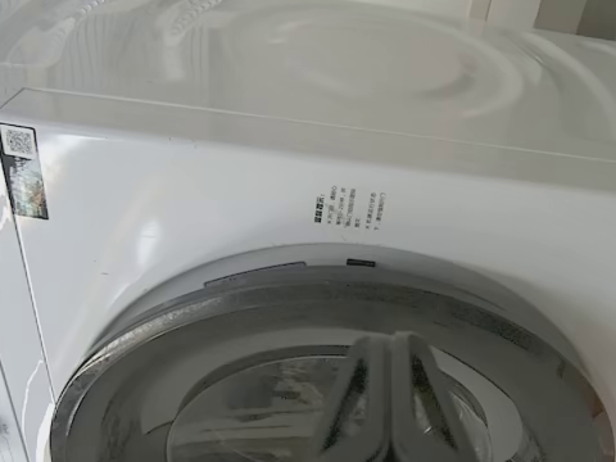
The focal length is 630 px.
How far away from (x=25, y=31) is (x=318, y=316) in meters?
0.37

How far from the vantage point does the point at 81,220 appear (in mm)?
460

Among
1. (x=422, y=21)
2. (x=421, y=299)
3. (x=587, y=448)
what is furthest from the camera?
(x=422, y=21)

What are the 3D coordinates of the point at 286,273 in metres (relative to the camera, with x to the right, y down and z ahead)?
(-0.015, 0.029, 0.435)

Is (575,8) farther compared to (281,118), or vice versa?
(575,8)

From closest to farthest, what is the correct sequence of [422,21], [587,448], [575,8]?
[587,448], [422,21], [575,8]

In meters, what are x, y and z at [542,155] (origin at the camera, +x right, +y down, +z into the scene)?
(0.173, -0.056, 0.454)

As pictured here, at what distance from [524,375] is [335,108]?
0.819 feet

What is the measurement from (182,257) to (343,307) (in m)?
0.12

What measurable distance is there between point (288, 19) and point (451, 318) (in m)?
0.40

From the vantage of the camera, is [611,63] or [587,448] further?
[611,63]

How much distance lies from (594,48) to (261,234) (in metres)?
0.51

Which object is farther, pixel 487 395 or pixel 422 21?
pixel 422 21

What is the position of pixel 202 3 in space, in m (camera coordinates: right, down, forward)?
(-0.114, -0.247, 0.700)

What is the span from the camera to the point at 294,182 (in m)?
0.43

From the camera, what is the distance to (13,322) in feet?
1.72

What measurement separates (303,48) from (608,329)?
0.37 m

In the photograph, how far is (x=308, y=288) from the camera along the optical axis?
42.3 cm

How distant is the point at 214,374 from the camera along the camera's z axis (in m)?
0.51

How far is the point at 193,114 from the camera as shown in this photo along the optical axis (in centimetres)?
45.7

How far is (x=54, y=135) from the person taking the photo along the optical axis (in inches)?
16.94

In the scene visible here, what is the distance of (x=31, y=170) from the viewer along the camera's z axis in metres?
0.45

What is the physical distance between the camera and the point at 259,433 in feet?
1.90
